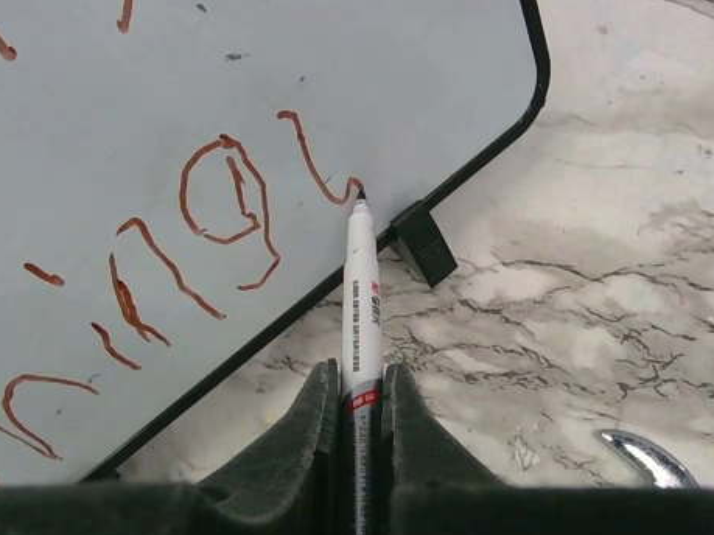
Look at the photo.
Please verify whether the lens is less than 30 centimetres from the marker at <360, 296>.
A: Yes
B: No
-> A: Yes
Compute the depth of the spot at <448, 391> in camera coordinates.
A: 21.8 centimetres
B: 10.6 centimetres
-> A: 21.8 centimetres
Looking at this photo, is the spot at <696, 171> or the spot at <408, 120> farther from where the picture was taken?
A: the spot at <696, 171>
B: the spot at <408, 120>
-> A: the spot at <696, 171>
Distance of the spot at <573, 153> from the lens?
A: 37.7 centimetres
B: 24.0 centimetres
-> B: 24.0 centimetres
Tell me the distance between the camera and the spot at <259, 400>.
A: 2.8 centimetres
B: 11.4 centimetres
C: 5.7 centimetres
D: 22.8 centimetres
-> D: 22.8 centimetres
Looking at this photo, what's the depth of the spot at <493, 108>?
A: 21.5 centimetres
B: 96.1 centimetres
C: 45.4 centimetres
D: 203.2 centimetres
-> A: 21.5 centimetres
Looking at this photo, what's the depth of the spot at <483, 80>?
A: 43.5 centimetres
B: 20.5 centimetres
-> B: 20.5 centimetres
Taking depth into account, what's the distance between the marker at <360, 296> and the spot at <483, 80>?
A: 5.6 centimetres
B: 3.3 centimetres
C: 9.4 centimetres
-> C: 9.4 centimetres
